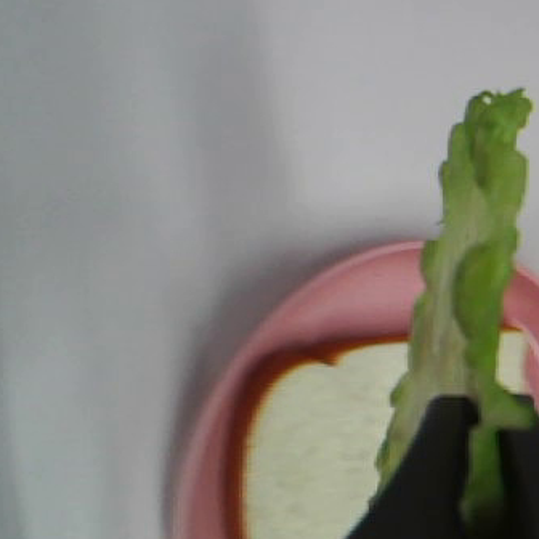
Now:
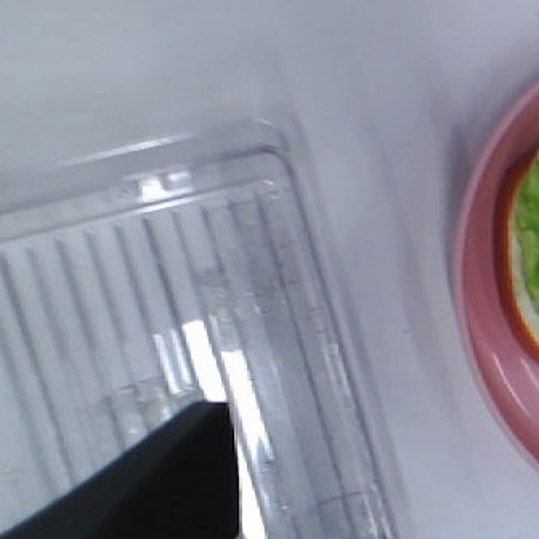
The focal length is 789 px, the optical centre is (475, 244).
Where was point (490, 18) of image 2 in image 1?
[243, 203]
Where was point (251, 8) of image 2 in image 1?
out of view
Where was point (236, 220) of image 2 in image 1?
out of view
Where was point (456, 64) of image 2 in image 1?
[201, 251]
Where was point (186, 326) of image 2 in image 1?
out of view
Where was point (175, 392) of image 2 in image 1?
out of view
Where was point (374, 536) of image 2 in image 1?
out of view
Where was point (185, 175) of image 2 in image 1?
out of view
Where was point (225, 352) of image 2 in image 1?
out of view
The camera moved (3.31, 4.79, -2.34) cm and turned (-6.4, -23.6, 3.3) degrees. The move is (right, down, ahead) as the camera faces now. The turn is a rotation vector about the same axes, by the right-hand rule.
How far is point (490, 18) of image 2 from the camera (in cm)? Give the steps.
In image 1: (243, 203)
Lens distortion: small
Corrected for the turn = (243, 203) rotated by (6.4, 23.6, -3.3) degrees = (570, 119)
Parallax in y = 119 - 18 = 101 px
Pixels from centre = 119 - 244 = -125 px
Depth = (focal length × move down - pixels from centre × move ahead) / parallax = (789 × 4.79 - (-125) × (-2.34)) / 101 = (3779.31 - 292.5) / 101 = 3486.81 / 101 = 34.5 cm
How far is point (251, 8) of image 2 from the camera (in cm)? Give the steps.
In image 1: out of view, so can't triangulate
Depth ≈ 32.8 cm
